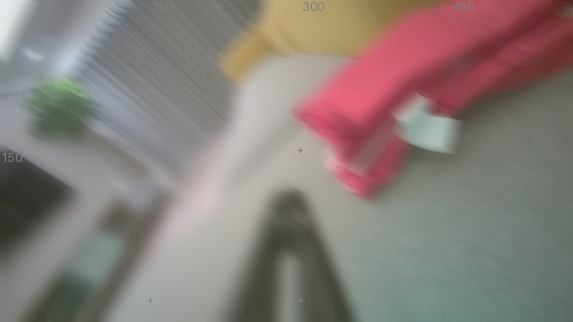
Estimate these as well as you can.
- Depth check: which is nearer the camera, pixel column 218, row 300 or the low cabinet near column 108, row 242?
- Pixel column 218, row 300.
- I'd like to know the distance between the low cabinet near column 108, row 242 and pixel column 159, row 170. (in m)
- Approximately 1.4 m.
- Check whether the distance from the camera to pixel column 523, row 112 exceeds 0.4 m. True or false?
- False.
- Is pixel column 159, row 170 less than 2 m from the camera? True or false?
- False.
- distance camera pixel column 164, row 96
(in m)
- Approximately 3.3 m.
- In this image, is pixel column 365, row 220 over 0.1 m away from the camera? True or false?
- True.
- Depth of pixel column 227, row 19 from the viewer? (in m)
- Approximately 3.0 m.
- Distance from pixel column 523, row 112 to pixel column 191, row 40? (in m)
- Approximately 3.8 m.
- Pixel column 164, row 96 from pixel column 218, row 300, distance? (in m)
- Approximately 3.9 m.
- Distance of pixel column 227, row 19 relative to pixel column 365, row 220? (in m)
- Approximately 3.7 m.
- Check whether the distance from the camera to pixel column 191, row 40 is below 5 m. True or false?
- True.
